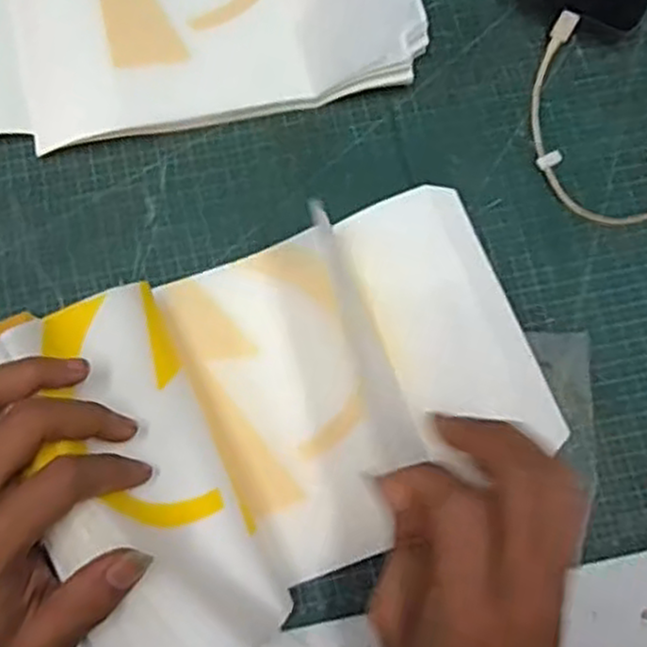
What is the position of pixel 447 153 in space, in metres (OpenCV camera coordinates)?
(0.073, -0.103, 0.449)

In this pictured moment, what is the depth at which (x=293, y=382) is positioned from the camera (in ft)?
1.321

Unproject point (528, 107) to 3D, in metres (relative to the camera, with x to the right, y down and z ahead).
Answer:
(0.122, -0.131, 0.455)

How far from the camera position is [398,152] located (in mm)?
446

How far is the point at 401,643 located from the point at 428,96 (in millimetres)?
307

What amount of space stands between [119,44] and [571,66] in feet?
0.909

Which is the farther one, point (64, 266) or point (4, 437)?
point (64, 266)

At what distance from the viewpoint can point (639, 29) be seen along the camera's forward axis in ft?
1.577

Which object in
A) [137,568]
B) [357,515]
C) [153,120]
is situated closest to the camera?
[137,568]

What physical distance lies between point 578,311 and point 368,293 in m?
0.126

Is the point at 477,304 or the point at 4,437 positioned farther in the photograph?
the point at 477,304

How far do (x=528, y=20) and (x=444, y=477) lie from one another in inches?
12.13

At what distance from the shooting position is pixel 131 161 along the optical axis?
43.0cm

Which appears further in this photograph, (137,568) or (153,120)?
(153,120)

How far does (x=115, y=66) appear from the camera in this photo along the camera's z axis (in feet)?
1.379

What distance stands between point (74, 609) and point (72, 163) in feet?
0.845

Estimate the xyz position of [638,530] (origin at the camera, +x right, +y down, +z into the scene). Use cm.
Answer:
(16.4, 10.9, 41.6)

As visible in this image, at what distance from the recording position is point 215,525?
336mm

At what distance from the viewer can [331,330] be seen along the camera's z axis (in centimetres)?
40.4

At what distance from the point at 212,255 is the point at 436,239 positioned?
126 mm

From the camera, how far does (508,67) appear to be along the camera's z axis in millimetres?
462

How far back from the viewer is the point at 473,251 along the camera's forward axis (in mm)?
414

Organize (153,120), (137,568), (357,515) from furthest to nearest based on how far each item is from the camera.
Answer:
1. (153,120)
2. (357,515)
3. (137,568)
